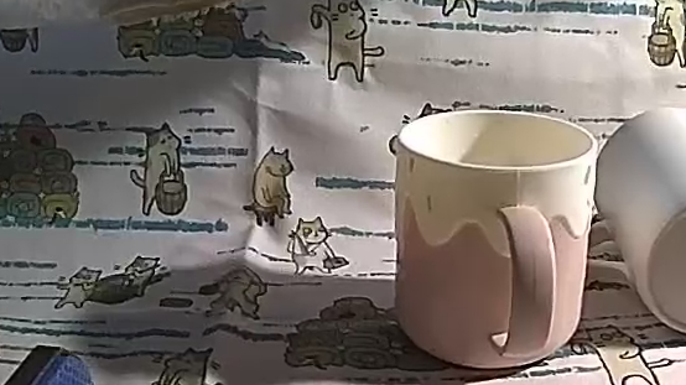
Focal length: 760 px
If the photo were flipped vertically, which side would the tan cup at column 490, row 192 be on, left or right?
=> right
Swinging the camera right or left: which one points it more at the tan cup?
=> right
